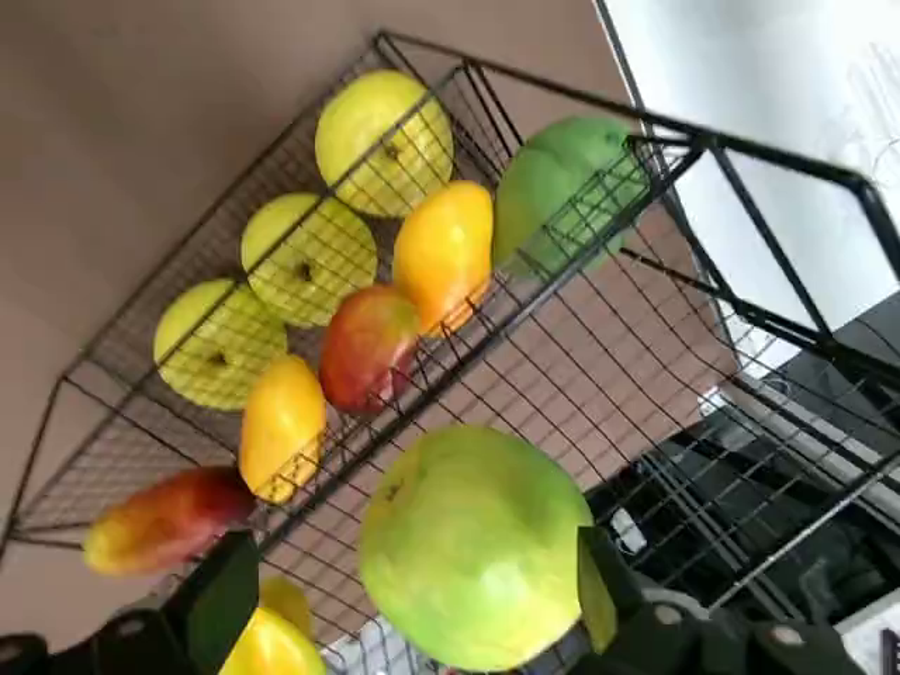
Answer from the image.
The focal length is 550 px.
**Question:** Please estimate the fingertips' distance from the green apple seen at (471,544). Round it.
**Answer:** 0.03 m

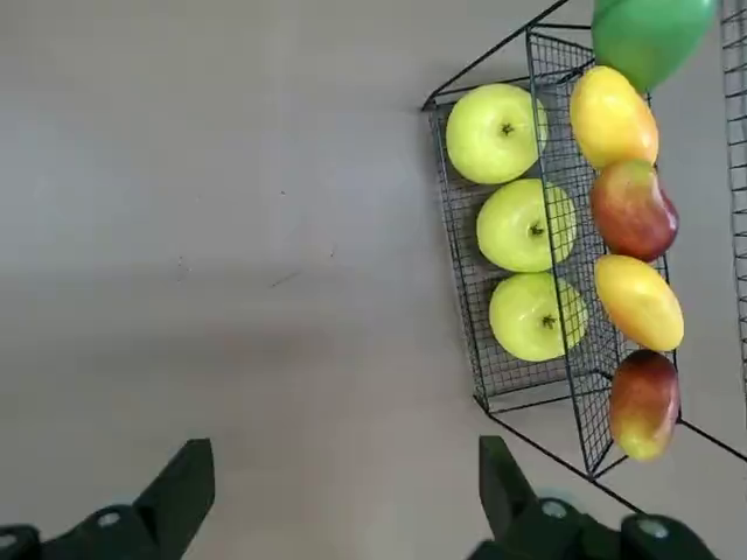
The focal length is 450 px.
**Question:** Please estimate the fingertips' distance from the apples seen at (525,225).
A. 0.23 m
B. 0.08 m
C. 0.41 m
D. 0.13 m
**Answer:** C.

